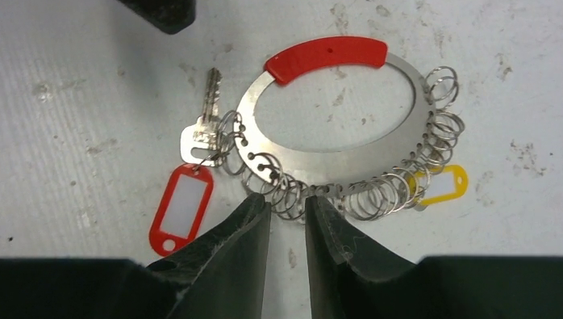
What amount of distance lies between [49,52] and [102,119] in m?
0.040

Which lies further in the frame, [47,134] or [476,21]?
[476,21]

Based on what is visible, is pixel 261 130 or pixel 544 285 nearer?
pixel 544 285

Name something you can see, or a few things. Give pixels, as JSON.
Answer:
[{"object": "keyring", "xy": [341, 165]}]

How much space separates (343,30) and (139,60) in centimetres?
12.0

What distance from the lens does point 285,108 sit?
201 millimetres

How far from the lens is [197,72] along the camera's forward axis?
0.620 feet

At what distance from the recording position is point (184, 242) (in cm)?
17.9

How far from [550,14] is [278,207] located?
0.888 feet

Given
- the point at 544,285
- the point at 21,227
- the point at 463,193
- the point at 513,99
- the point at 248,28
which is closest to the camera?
the point at 544,285

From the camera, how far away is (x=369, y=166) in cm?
21.2

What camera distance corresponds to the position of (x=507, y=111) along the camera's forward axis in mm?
248

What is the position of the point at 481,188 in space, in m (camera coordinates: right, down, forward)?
(0.138, 0.020, 0.235)

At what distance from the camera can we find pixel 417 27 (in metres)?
0.232

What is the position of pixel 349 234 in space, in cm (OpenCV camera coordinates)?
(1.9, 2.1, 9.7)

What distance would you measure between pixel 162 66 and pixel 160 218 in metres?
0.078

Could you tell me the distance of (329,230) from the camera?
10.0 centimetres

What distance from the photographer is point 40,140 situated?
0.166 metres
